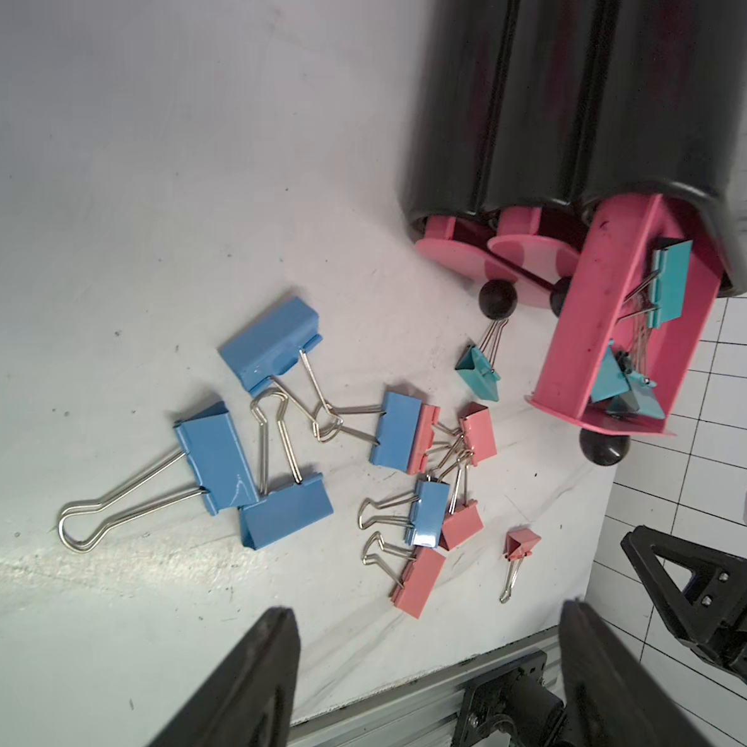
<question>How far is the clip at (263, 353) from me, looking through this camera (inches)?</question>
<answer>8.9</answer>
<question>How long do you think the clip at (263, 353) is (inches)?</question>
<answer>2.1</answer>
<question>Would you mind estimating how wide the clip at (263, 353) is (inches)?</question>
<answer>1.2</answer>
